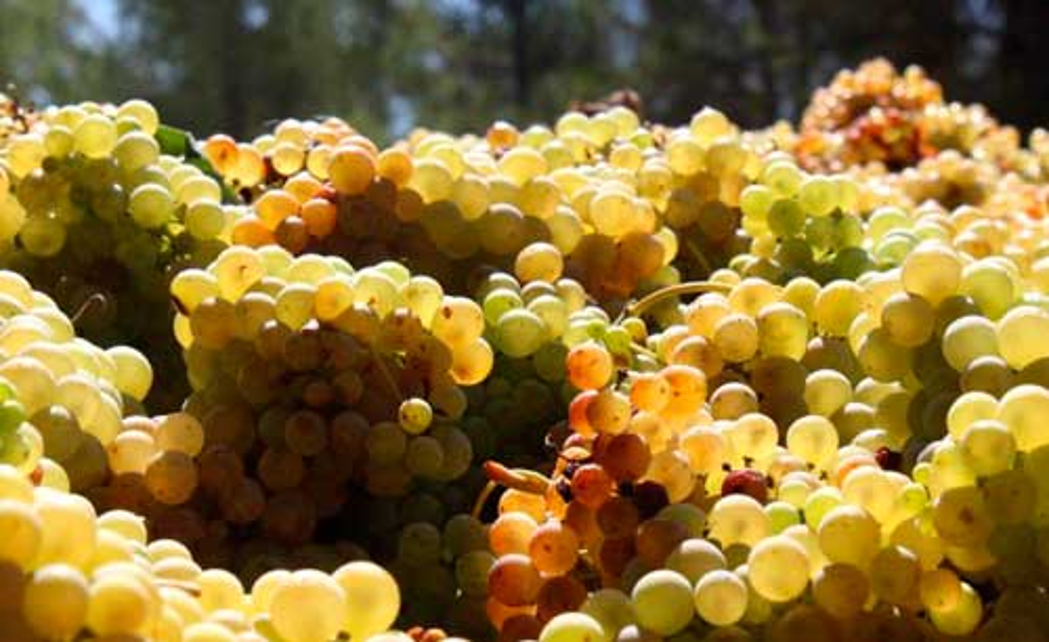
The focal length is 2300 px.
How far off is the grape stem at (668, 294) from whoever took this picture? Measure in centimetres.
67.2 cm
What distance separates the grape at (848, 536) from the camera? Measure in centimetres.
52.6 cm
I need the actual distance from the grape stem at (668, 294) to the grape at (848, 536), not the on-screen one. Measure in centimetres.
16.0 cm
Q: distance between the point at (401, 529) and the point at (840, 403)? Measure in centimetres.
12.4 cm
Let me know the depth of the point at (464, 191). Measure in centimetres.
70.1 cm
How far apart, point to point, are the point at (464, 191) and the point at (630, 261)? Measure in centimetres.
6.0 cm
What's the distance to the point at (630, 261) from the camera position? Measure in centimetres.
72.4 cm
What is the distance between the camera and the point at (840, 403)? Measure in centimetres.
62.5 cm
